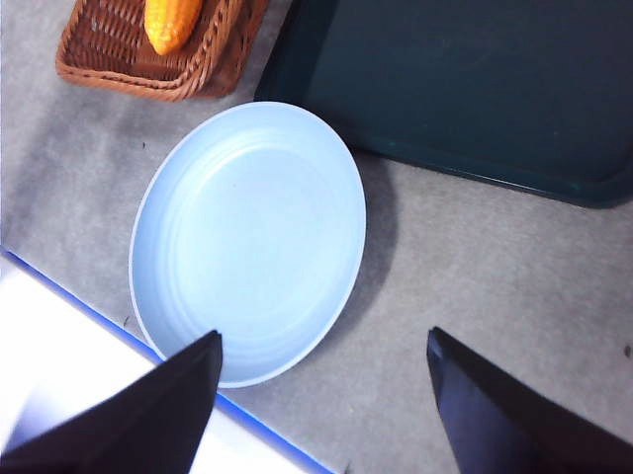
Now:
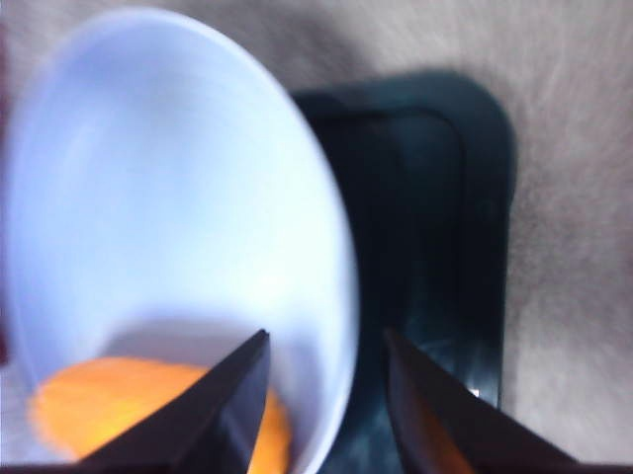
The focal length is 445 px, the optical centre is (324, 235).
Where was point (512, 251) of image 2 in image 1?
out of view
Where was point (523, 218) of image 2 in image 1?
out of view
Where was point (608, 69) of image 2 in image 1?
out of view
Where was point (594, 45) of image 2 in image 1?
out of view
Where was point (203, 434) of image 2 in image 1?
on the gripper
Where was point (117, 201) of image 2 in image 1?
out of view
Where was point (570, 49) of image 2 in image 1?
out of view
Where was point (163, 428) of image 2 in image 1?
on the gripper
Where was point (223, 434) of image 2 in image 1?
on the gripper
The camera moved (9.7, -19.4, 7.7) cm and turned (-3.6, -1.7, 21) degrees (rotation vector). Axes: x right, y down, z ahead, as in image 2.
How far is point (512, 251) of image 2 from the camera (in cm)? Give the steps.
Same point in image 1: out of view, so can't triangulate
Estimated depth ≈ 13.6 cm
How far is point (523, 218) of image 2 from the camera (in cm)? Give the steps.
Same point in image 1: out of view, so can't triangulate
Estimated depth ≈ 13.4 cm
